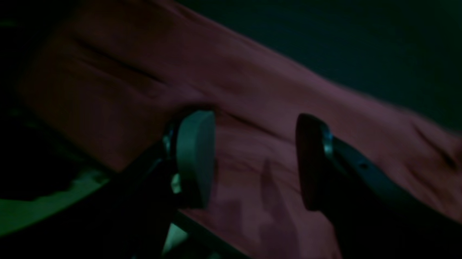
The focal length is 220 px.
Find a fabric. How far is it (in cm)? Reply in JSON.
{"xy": [140, 61], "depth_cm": 26.6}
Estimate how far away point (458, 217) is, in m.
0.20
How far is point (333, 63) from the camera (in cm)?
23.1
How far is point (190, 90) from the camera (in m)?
0.25
